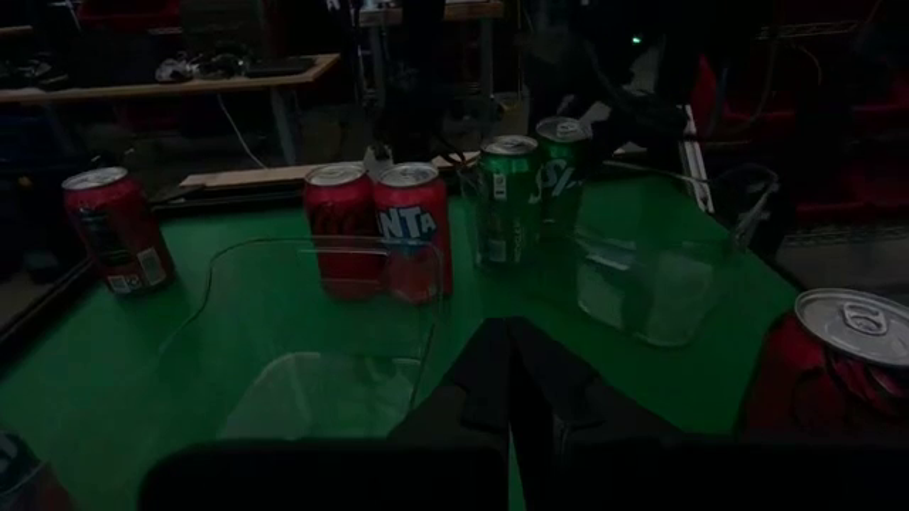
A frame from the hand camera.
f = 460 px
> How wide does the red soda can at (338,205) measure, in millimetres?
roughly 53 mm
